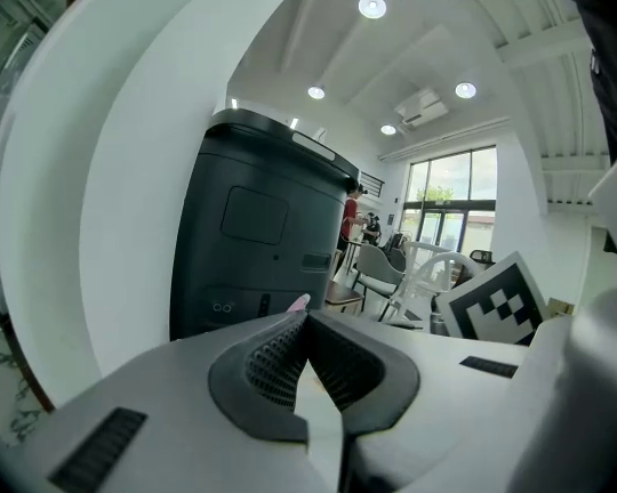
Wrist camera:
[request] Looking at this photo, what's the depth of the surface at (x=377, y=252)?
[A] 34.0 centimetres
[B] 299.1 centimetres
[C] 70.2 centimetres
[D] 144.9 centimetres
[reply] [D] 144.9 centimetres
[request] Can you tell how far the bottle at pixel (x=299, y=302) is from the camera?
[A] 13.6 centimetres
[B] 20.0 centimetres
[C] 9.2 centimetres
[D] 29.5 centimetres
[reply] [D] 29.5 centimetres
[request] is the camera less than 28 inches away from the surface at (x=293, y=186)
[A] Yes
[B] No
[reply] [A] Yes
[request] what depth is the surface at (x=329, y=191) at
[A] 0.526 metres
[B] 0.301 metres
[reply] [A] 0.526 metres
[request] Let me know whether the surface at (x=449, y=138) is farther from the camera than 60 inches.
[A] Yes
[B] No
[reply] [A] Yes
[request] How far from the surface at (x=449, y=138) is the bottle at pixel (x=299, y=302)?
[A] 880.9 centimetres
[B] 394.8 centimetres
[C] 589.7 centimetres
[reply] [C] 589.7 centimetres
